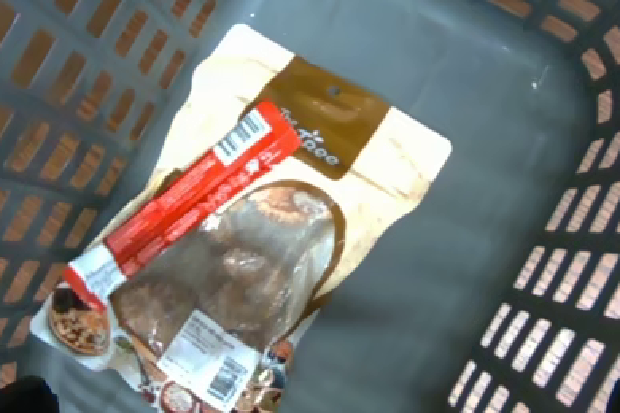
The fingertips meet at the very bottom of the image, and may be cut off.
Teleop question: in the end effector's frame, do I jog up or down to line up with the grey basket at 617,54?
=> Up
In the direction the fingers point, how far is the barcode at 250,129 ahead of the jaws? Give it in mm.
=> 213 mm
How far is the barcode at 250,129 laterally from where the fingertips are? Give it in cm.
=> 4.0 cm to the left
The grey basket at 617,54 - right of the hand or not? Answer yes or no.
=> Yes
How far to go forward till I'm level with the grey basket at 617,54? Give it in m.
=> 0.206 m
